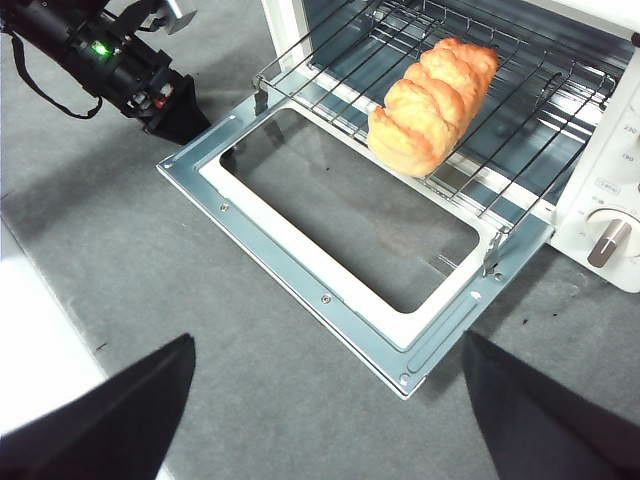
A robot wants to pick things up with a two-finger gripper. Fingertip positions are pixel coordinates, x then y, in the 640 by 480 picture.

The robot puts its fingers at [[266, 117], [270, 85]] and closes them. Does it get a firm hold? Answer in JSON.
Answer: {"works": true}

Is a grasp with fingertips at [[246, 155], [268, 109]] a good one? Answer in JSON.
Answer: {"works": false, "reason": "finger_hits_object"}

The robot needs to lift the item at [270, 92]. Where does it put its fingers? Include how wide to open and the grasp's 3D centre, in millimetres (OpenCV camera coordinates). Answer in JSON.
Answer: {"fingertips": [[254, 122], [276, 79]], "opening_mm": 56, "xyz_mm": [-57, -128, 420]}

